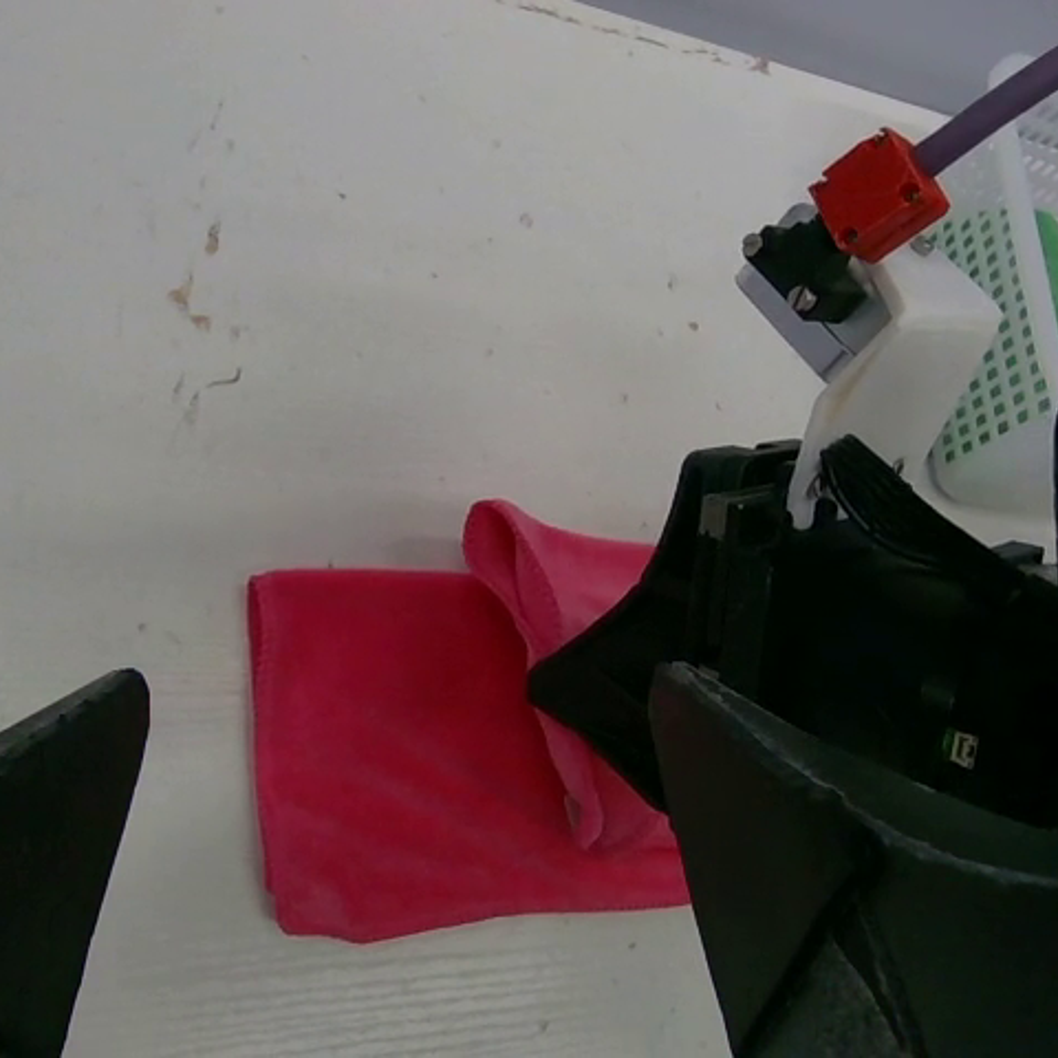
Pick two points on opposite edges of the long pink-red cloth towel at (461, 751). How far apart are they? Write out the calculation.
Real span ≈ 13.7 cm
Edge pixels: (442, 575), (479, 918)
Apparent span = √((479 - 442)² + (918 - 575)²) = 345 px
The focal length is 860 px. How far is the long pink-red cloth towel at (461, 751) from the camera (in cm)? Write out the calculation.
Distance = focal length · real span / apparent span = 860 · 13.7 / 345 = 34.2 cm
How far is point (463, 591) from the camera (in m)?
0.364
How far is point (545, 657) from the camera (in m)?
0.286
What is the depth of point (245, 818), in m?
0.318
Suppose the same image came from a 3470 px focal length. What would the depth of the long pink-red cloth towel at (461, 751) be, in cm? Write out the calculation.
Distance = focal length · real span / apparent span = 3470 · 13.7 / 345 = 137.8 cm
